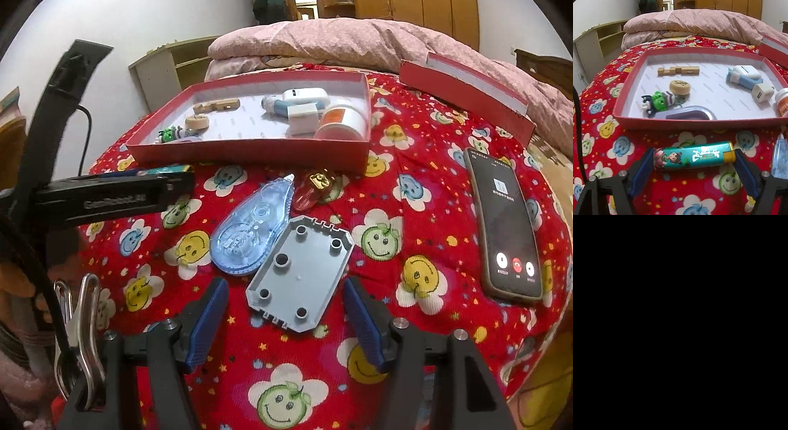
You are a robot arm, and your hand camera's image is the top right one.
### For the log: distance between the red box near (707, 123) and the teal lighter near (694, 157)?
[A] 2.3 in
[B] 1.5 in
B

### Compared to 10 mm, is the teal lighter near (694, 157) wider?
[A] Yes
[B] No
A

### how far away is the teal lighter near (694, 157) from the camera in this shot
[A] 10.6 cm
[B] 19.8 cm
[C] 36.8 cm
A

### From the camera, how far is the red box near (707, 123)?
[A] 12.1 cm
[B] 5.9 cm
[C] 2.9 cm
A

